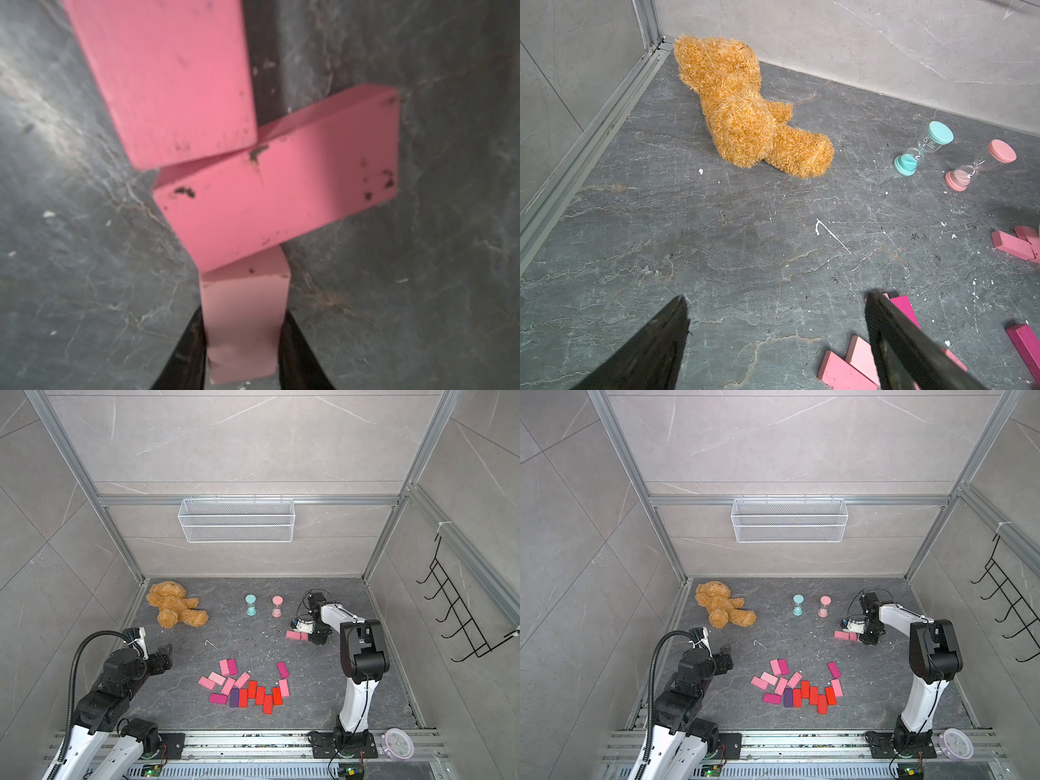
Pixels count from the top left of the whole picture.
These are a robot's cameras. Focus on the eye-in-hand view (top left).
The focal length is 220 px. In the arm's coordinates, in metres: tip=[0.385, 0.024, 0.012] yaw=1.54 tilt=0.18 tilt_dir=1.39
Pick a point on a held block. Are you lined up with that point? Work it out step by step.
Held block: at (244, 304)
Spot straight below the gripper: (246, 320)
Error right in the picture ≈ -0.003 m
Error up in the picture ≈ 0.025 m
Picture right, in the arm's axes = (cos(yaw), sin(yaw)) = (cos(1.54), sin(1.54)) = (0.031, 1.000)
Picture up, in the arm's axes = (-sin(yaw), cos(yaw)) = (-1.000, 0.031)
Move = error right × picture right + error up × picture up = -0.003 × (0.031, 1.000) + 0.025 × (-1.000, 0.031) = (-0.025, -0.002) m
Goal = tip + move = (0.385, 0.024) + (-0.025, -0.002) = (0.360, 0.022) m
Length of the move = √((-0.025)² + (-0.002)²) = 0.025 m
Lined up (within 0.02 m)? 0.025 ≥ 0.02, so no
